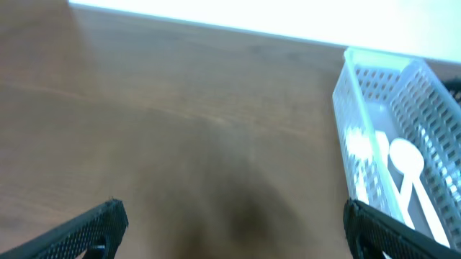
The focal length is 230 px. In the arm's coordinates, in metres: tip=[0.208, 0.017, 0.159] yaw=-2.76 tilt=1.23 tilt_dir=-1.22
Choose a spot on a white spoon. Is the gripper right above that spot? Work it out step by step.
White spoon: pixel (407, 159)
Going straight down, the gripper lands: below the picture
Gap right in the picture ≈ 0.262 m
Gap up in the picture ≈ 0.158 m
Picture right, in the arm's axes = (cos(yaw), sin(yaw)) = (cos(-2.76), sin(-2.76)) = (-0.928, -0.372)
Picture up, in the arm's axes = (-sin(yaw), cos(yaw)) = (0.372, -0.928)
Move = gap right × picture right + gap up × picture up = 0.262 × (-0.928, -0.372) + 0.158 × (0.372, -0.928) = (-0.184, -0.244) m
Target = tip + move = (0.208, 0.017) + (-0.184, -0.244) = (0.024, -0.227) m
Length of the move = √((-0.184)² + (-0.244)²) = 0.306 m
Lined up (within 0.02 m)? 0.306 ≥ 0.02, so no
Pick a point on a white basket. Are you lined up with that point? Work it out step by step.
White basket: pixel (392, 99)
Going straight down, the gripper lands: below the picture
Gap right in the picture ≈ 0.301 m
Gap up in the picture ≈ 0.289 m
Picture right, in the arm's axes = (cos(yaw), sin(yaw)) = (cos(-2.76), sin(-2.76)) = (-0.928, -0.372)
Picture up, in the arm's axes = (-sin(yaw), cos(yaw)) = (0.372, -0.928)
Move = gap right × picture right + gap up × picture up = 0.301 × (-0.928, -0.372) + 0.289 × (0.372, -0.928) = (-0.172, -0.380) m
Target = tip + move = (0.208, 0.017) + (-0.172, -0.380) = (0.036, -0.363) m
Length of the move = √((-0.172)² + (-0.380)²) = 0.417 m
Lined up (within 0.02 m)? 0.417 ≥ 0.02, so no
